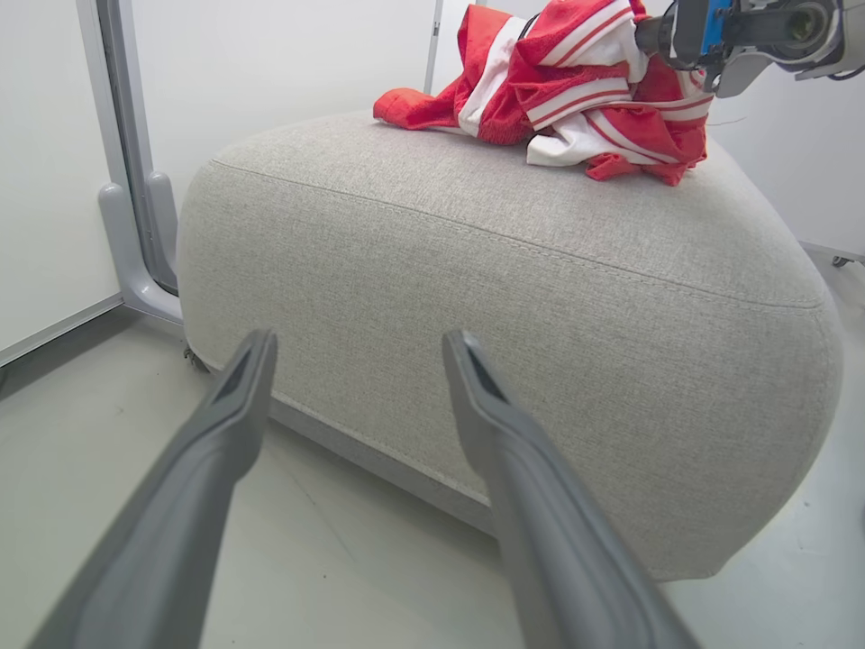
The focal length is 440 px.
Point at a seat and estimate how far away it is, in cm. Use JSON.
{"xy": [519, 297], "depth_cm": 29.1}
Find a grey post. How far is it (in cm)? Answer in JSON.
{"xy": [132, 181], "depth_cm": 65.9}
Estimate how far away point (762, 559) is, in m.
0.466
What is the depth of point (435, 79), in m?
1.405
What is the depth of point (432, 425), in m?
0.362
